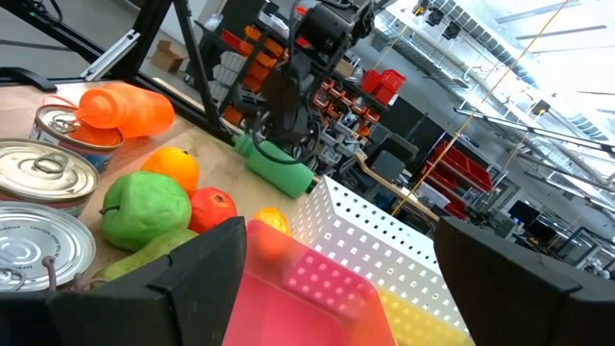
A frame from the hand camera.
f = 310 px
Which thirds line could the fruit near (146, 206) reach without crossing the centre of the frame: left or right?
left
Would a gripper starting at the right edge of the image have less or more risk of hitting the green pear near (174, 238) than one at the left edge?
less
